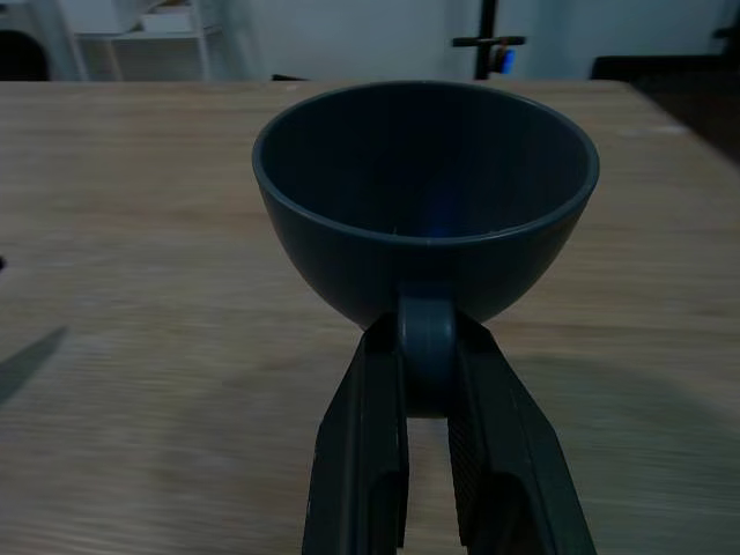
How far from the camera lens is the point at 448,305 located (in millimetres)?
92

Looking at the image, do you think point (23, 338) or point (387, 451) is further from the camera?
point (23, 338)

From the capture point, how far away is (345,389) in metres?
0.08

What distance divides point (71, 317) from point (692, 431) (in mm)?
261

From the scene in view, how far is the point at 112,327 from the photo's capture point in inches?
8.45

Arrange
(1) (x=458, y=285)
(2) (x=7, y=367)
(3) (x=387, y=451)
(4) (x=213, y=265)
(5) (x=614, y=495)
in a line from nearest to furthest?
(3) (x=387, y=451)
(1) (x=458, y=285)
(5) (x=614, y=495)
(2) (x=7, y=367)
(4) (x=213, y=265)

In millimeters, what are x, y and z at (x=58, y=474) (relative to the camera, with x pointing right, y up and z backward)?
(-102, -68, -152)

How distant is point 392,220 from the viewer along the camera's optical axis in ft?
0.56

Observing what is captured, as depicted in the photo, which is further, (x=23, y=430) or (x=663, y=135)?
(x=663, y=135)

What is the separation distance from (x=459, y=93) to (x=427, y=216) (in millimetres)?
44

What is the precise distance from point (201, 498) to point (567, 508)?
0.12 m

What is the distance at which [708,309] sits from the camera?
8.21 inches

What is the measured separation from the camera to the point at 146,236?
0.952ft

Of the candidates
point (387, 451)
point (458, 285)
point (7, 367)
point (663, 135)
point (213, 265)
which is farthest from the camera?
point (663, 135)

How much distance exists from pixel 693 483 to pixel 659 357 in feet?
0.18

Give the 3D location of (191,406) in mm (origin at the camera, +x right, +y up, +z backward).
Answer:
(-67, -52, -174)

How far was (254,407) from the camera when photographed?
17.2 centimetres

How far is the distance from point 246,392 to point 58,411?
70mm

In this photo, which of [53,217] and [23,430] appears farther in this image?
[53,217]

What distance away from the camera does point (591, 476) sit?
14.1cm

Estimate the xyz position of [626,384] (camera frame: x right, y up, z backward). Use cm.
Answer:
(9.5, -4.3, -17.3)

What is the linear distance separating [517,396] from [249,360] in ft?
0.46

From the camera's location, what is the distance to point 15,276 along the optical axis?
0.837 feet
